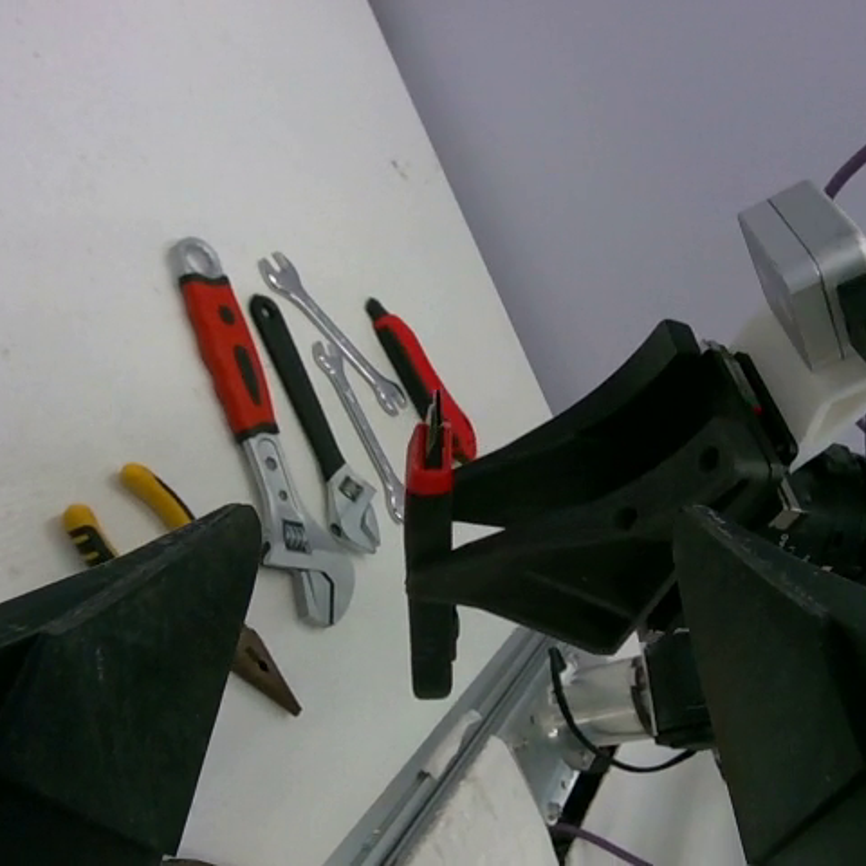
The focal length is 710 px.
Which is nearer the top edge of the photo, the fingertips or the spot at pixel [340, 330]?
The spot at pixel [340, 330]
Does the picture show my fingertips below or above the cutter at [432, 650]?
Above
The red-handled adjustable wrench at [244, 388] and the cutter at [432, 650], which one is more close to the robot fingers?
The cutter
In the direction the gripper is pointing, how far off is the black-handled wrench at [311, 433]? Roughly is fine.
221 millimetres
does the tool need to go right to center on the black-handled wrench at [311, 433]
No
